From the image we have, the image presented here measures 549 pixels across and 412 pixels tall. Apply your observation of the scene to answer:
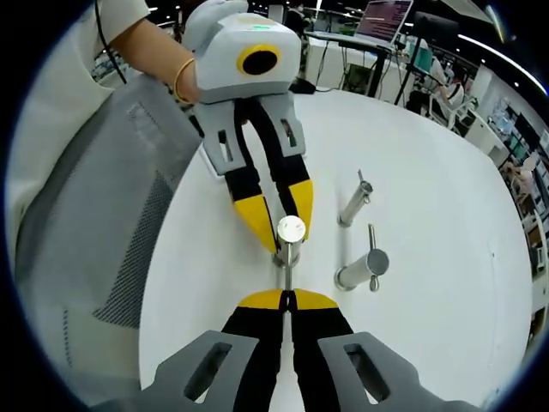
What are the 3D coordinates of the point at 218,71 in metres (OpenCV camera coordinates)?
(-0.041, -0.088, 0.086)

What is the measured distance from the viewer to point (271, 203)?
0.675 ft

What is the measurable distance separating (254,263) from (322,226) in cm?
8.2

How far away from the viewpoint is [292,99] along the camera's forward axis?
138 millimetres

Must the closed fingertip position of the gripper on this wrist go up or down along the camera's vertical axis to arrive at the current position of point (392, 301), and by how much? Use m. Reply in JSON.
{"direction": "down", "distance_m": 0.035}

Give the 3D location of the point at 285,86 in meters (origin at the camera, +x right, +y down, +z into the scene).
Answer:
(0.002, -0.100, 0.123)

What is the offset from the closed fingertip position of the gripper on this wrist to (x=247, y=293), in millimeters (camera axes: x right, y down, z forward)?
(-37, 15, 28)

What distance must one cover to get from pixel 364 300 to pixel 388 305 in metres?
0.031

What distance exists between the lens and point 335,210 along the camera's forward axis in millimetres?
205

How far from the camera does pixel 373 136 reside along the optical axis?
297 millimetres

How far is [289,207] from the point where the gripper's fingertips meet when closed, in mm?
66

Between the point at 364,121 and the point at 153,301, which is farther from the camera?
the point at 364,121

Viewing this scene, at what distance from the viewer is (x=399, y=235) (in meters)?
0.190

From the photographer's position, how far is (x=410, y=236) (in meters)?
0.190

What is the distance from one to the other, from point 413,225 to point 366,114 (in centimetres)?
28.2

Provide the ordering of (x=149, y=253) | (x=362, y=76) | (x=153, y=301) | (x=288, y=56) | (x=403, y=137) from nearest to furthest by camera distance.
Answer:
(x=288, y=56)
(x=153, y=301)
(x=149, y=253)
(x=403, y=137)
(x=362, y=76)

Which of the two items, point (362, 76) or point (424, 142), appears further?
point (362, 76)

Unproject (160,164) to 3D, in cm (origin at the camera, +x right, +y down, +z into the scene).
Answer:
(-17.3, -6.5, 21.0)

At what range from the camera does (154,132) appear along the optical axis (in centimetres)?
19.3

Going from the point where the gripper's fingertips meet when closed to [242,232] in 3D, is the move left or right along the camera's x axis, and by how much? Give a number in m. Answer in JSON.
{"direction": "left", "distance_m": 0.046}

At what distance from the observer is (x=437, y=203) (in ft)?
0.727

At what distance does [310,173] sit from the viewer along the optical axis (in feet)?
0.763

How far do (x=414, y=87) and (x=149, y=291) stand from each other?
2416 mm

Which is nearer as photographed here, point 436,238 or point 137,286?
point 137,286

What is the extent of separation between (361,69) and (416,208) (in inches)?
75.98

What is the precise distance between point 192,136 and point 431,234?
39.3 centimetres

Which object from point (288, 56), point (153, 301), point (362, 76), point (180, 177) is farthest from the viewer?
point (362, 76)
